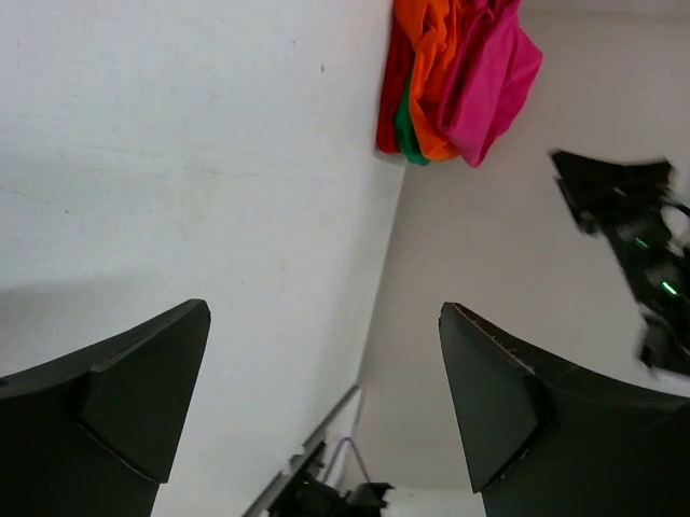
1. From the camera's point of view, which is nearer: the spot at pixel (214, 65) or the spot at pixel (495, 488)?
the spot at pixel (495, 488)
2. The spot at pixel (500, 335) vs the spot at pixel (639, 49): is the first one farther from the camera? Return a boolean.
false
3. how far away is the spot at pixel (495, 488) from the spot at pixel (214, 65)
24.8 cm
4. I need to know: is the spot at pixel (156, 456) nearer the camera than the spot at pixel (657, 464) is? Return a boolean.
false
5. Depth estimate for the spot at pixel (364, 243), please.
62.9 cm
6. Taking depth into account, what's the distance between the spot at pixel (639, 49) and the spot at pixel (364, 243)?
51.5 cm
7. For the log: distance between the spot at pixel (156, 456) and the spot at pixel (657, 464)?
10.8 cm
